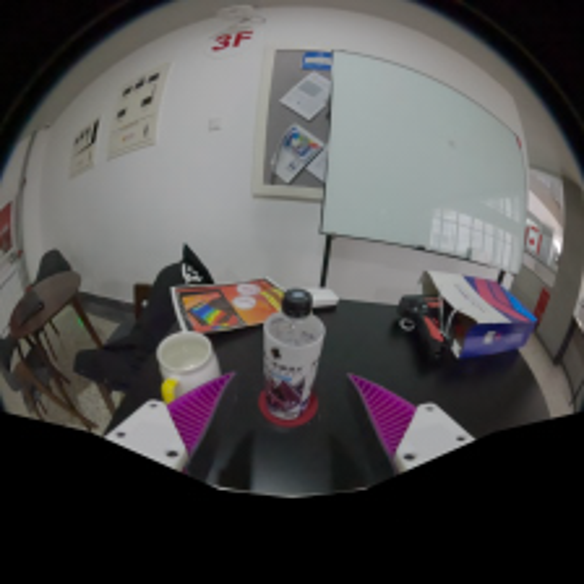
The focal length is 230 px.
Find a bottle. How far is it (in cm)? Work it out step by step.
Position in the image: (293, 337)
Edge pixels: (264, 354), (319, 354)
Size in pixels = 319 − 264 = 55 px
Real size ≈ 5.9 cm
Depth = focal length × real size ÷ size in pixels = 230 × 5.9 ÷ 55 = 24.7 cm
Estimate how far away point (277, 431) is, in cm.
27.4
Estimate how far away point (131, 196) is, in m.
1.212
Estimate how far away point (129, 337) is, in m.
0.549
